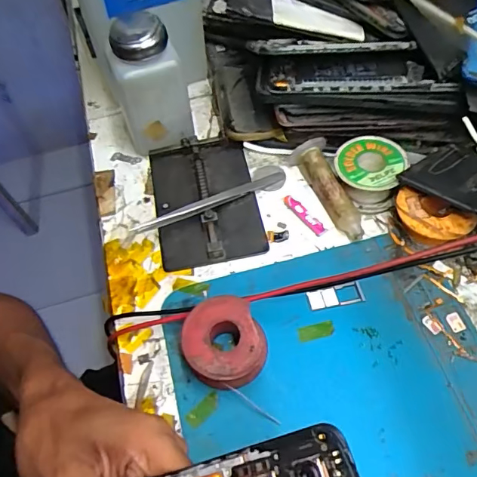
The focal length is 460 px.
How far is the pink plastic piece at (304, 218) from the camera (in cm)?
35.6
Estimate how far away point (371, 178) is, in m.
0.342
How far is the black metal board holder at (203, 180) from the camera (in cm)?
36.3
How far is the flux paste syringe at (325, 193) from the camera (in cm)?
35.6
